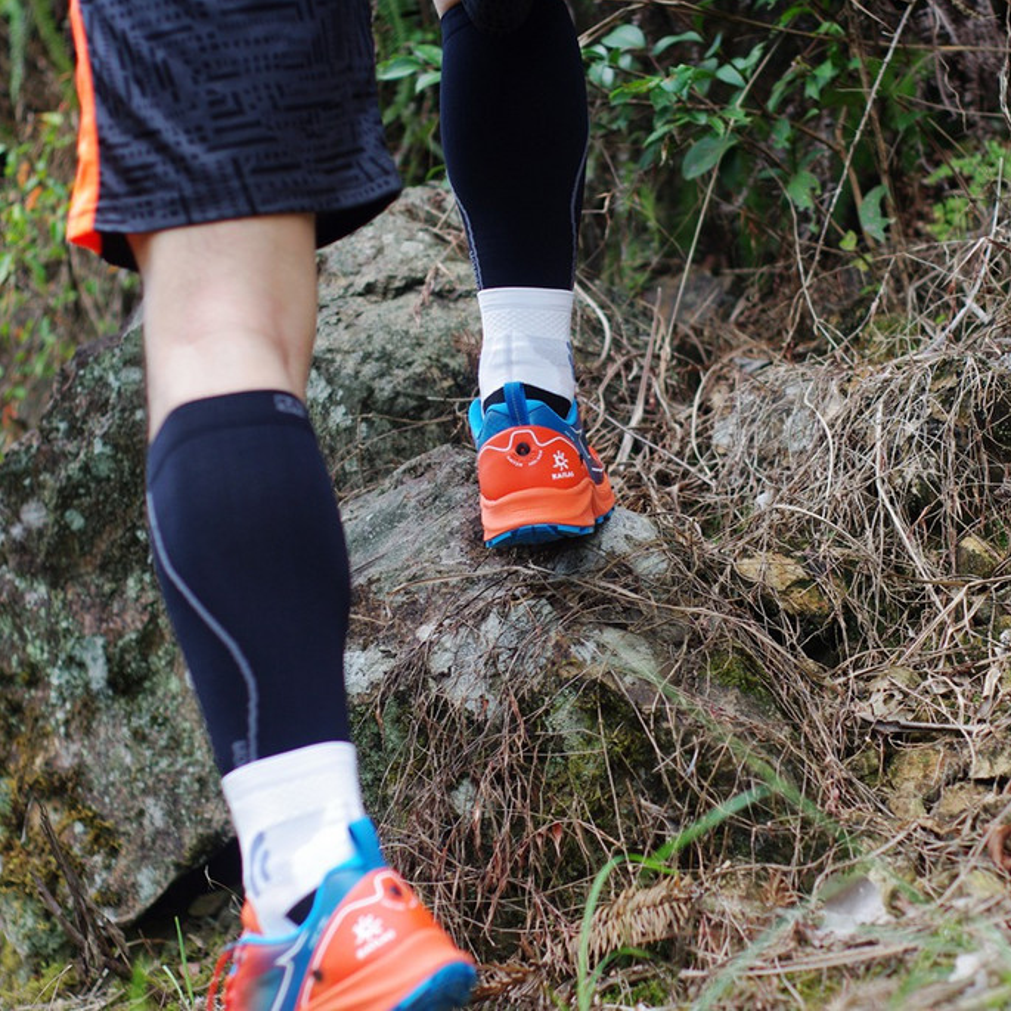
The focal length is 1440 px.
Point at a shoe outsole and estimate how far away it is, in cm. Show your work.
Position in the image: (545, 533)
Endpoints: (486, 545), (613, 515)
Size in the image = √((613 - 486)² + (545 - 515)²) = 130 px
Real size ≈ 10.3 cm
Depth = focal length × real size / size in the image = 1440 × 10.3 / 130 = 114.1 cm
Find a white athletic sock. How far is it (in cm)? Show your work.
Position in the image: (294, 824)
Endpoints: (261, 929), (318, 744)
Size in the image = √((318 - 261)² + (929 - 744)²) = 194 px
Real size ≈ 11.4 cm
Depth = focal length × real size / size in the image = 1440 × 11.4 / 194 = 84.6 cm
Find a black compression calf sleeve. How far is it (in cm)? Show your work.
Position in the image: (253, 570)
Endpoints: (223, 397), (281, 751)
Size in the image = √((281 - 223)² + (751 - 397)²) = 359 px
Real size ≈ 21.4 cm
Depth = focal length × real size / size in the image = 1440 × 21.4 / 359 = 85.8 cm
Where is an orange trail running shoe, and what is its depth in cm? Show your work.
Position in the image: (536, 473)
Endpoints: (504, 387), (567, 535)
Size in the image = √((567 - 504)² + (535 - 387)²) = 161 px
Real size ≈ 12.7 cm
Depth = focal length × real size / size in the image = 1440 × 12.7 / 161 = 113.6 cm
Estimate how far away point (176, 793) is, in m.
1.349
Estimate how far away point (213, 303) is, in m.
0.875
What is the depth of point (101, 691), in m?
1.415
